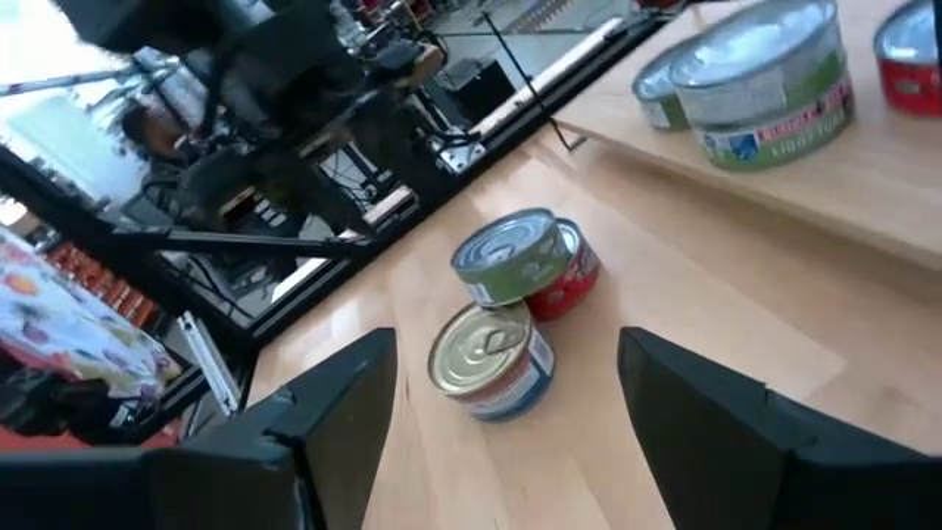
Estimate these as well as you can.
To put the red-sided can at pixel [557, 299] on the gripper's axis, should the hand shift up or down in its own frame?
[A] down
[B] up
A
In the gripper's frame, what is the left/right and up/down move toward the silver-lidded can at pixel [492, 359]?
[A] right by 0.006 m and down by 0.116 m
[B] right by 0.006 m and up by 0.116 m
A
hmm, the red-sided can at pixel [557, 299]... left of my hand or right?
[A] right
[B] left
A
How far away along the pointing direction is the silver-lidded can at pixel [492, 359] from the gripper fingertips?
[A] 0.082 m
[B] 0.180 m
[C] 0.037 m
B
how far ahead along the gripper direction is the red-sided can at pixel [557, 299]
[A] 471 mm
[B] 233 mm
B
